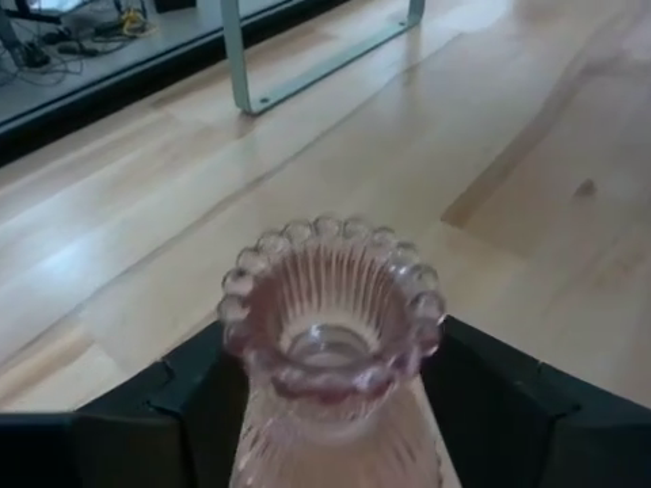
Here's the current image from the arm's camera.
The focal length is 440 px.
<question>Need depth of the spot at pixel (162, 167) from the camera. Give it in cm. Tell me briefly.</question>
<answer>In camera coordinates, the spot at pixel (162, 167) has a depth of 24.2 cm.</answer>
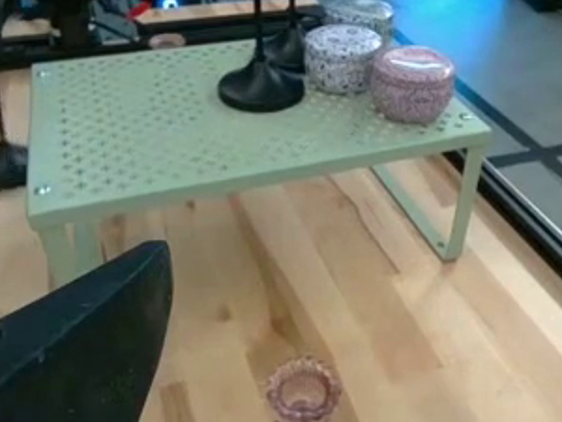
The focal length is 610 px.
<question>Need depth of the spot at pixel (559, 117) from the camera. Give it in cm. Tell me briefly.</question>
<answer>In camera coordinates, the spot at pixel (559, 117) has a depth of 237.4 cm.</answer>
